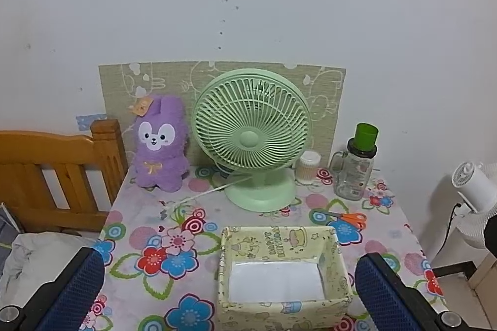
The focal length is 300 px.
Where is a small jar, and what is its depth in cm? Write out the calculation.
Pixel: (309, 167)
Opposite edges: (302, 184), (311, 150)
Size in pixels = √((311 - 302)² + (184 - 150)²) = 35 px
True size ≈ 8.9 cm
Distance = focal length × true size / size in pixels = 300 × 8.9 / 35 = 76.3 cm
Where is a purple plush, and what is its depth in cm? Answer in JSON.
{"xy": [159, 145], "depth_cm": 68.6}
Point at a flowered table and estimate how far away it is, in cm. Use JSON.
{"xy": [145, 263], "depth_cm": 55.7}
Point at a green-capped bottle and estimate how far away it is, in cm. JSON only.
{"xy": [357, 164], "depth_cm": 65.3}
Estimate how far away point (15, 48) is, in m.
0.62
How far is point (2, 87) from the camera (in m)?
0.68
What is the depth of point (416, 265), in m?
0.53
